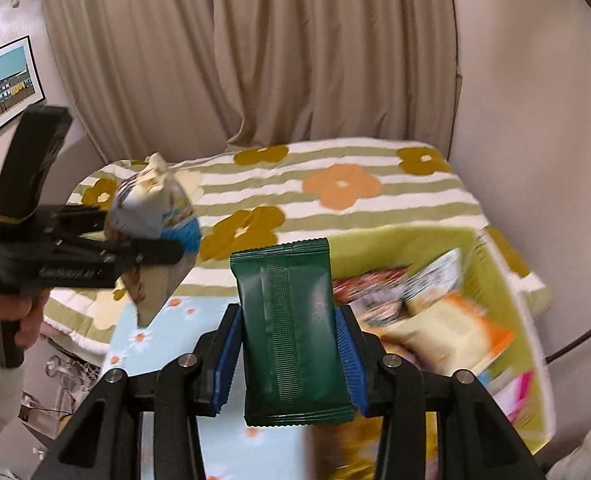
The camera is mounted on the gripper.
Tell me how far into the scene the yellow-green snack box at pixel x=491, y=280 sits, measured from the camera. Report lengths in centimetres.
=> From the viewpoint of this photo, the yellow-green snack box at pixel x=491, y=280 is 26.6 centimeters away.
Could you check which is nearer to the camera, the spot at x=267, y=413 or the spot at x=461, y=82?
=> When the spot at x=267, y=413 and the spot at x=461, y=82 are compared by distance to the camera, the closer is the spot at x=267, y=413.
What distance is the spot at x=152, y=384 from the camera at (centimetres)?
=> The photo places the spot at x=152, y=384 at a depth of 6.3 centimeters.
